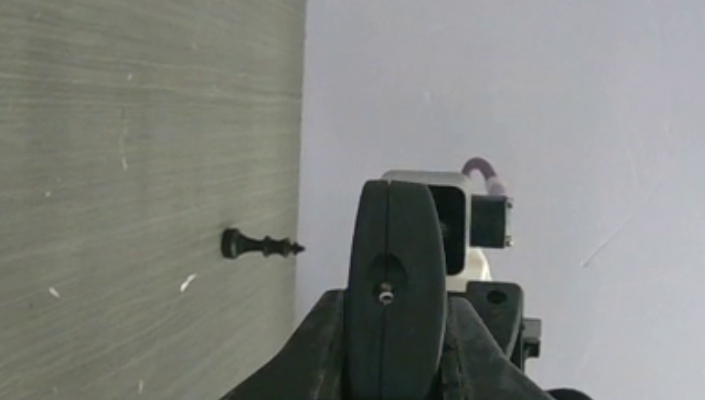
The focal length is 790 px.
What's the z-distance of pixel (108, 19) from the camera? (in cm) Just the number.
44.7
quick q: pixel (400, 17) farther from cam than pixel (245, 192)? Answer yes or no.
yes
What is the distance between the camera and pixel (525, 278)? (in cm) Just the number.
83.4
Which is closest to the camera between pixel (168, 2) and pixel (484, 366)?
pixel (484, 366)
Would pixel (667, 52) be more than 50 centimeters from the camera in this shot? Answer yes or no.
yes
